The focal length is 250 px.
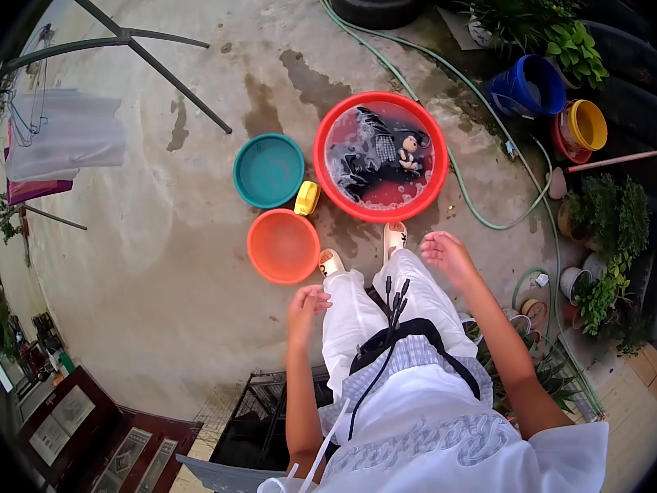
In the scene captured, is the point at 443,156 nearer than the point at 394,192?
Yes

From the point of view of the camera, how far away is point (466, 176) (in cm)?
112.8

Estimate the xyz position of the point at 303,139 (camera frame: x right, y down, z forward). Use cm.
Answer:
(-13.3, -56.1, 124.7)

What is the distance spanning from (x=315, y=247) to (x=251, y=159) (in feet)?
1.977

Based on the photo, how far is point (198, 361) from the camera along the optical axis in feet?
5.224

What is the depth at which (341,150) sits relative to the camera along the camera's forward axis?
3.485ft

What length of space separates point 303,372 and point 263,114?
1.252 m

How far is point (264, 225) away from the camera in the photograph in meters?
1.165

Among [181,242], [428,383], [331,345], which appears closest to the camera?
[428,383]

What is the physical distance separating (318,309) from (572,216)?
52.83 inches

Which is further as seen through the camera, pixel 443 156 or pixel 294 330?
pixel 443 156

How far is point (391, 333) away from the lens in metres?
0.467

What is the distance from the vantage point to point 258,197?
1141mm

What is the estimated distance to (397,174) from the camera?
1064 millimetres

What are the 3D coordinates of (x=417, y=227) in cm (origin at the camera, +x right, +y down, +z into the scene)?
(43.4, -9.3, 117.8)

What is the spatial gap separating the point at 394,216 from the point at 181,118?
1.378 meters

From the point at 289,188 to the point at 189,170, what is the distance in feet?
2.252

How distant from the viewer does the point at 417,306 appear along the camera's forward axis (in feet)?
1.918

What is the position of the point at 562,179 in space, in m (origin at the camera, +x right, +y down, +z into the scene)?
(1.368, -0.392, 0.961)

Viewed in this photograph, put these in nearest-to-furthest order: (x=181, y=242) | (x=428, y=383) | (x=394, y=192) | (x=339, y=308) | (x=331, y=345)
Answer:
(x=428, y=383) → (x=331, y=345) → (x=339, y=308) → (x=394, y=192) → (x=181, y=242)

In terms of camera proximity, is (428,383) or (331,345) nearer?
(428,383)

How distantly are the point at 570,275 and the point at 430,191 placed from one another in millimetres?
1102

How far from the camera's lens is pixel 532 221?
1.089 m
